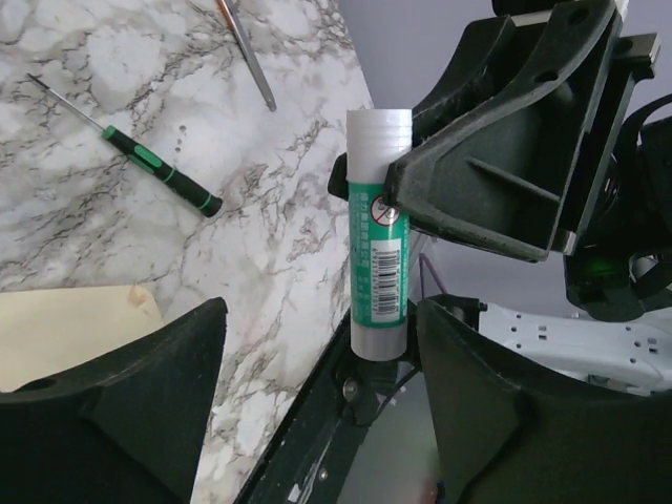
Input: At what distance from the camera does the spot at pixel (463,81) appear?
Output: 170 mm.
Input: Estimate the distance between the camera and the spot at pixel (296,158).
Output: 463 mm.
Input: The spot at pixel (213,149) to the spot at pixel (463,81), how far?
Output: 253 mm.
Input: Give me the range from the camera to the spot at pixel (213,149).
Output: 362 mm.
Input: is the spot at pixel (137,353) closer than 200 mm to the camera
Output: Yes.
